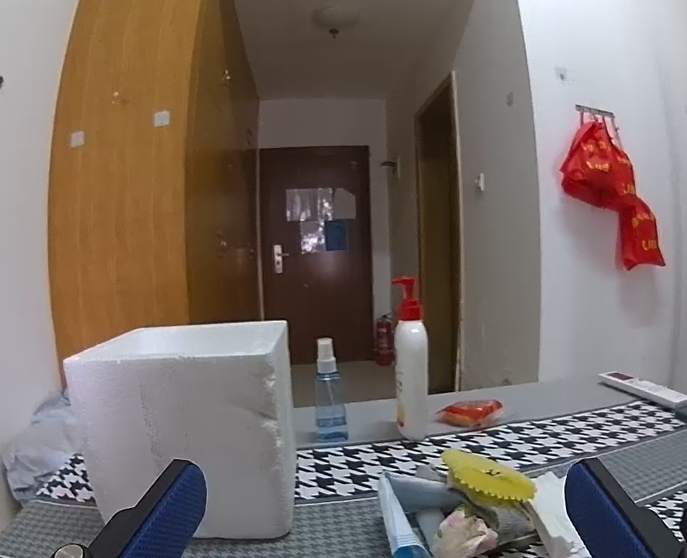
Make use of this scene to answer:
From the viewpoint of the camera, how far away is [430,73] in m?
2.68

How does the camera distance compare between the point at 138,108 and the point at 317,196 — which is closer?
the point at 138,108

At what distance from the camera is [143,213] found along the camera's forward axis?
1449 mm

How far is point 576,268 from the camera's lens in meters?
1.49

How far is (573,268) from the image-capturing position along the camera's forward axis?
1.49 meters

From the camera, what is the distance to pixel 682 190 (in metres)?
1.54

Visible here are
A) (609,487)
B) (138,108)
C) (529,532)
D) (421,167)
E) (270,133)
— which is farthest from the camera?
(270,133)

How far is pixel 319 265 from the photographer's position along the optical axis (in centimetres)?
405.9

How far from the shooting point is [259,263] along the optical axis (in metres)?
4.00

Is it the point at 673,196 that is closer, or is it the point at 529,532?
the point at 529,532

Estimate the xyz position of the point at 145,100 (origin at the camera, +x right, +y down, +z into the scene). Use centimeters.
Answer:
(-74.9, -68.8, 142.8)

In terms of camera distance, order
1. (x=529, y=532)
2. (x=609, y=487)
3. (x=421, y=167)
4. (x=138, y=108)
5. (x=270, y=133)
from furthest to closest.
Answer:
(x=270, y=133), (x=421, y=167), (x=138, y=108), (x=529, y=532), (x=609, y=487)

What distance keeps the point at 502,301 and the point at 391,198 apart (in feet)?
7.61

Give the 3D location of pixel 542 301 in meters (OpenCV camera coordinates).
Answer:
(0.730, 0.070, 1.485)

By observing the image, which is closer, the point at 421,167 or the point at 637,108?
the point at 637,108

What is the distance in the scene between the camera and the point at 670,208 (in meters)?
1.53

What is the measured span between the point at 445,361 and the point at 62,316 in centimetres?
247.1

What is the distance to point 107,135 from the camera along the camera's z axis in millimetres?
1419

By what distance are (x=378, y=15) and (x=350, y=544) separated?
2.91m

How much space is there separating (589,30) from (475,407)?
5.989 ft

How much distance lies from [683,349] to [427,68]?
92.10 inches

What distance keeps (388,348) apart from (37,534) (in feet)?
12.18

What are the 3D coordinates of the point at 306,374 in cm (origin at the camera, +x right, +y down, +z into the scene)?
(-32.4, 81.6, 366.8)
